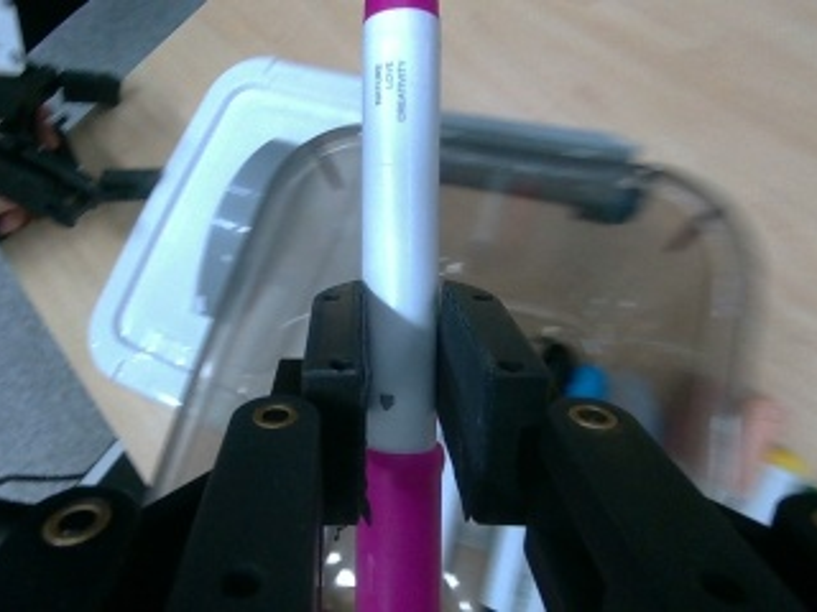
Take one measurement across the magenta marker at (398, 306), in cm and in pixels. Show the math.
Actual size ~ 1.2 cm
Edges: (371, 306), (435, 306)
Size in pixels = 435 - 371 = 64 px
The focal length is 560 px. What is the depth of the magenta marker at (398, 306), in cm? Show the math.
Distance = focal length * actual size / size in pixels = 560 * 1.2 / 64 = 10.5 cm
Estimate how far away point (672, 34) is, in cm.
32.7
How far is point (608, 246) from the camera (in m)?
0.218
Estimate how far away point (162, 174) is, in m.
0.377
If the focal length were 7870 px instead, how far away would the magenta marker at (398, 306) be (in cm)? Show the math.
Distance = focal length * actual size / size in pixels = 7870 * 1.2 / 64 = 147.6 cm
